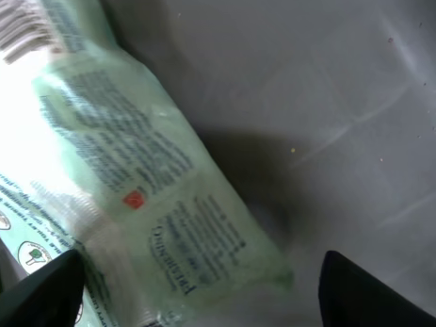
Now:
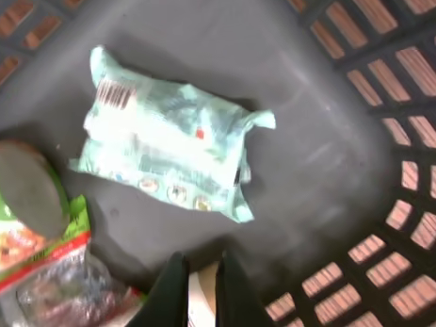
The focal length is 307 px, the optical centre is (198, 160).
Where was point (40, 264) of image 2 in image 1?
out of view
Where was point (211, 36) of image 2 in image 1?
out of view
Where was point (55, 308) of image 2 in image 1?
out of view
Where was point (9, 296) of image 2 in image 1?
out of view
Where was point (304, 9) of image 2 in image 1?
out of view
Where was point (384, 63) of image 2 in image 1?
out of view
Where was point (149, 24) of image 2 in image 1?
out of view
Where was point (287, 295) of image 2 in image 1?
out of view
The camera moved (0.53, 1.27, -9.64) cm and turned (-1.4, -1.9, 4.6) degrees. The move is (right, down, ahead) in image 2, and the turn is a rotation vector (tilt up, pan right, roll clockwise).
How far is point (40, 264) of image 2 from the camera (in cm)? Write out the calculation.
Match in image 1: out of view, so can't triangulate
Depth ≈ 20.4 cm
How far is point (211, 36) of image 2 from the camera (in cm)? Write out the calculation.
Match in image 1: out of view, so can't triangulate
Depth ≈ 20.2 cm
